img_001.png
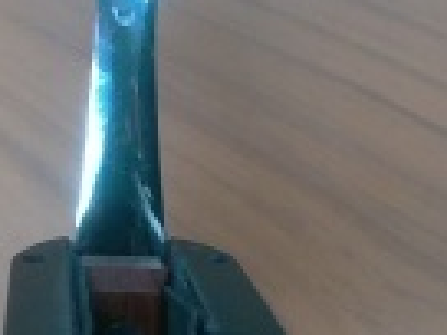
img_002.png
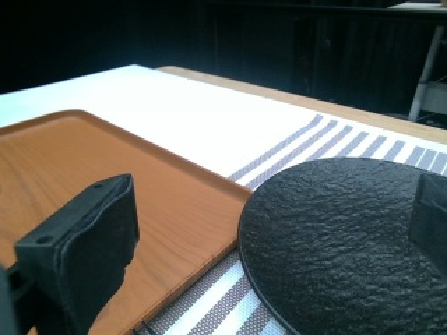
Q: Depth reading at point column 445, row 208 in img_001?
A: Around 5.7 inches
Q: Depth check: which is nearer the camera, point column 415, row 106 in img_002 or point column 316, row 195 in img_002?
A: Point column 316, row 195 in img_002
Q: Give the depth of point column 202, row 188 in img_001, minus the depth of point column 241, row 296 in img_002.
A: -2.2 inches
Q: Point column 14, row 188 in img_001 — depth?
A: Around 5.7 inches
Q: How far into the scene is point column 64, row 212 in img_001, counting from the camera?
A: Around 5.7 inches
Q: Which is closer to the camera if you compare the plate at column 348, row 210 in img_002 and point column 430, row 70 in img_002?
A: The plate at column 348, row 210 in img_002
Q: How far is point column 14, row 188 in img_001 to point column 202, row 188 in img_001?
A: Around 1.5 inches
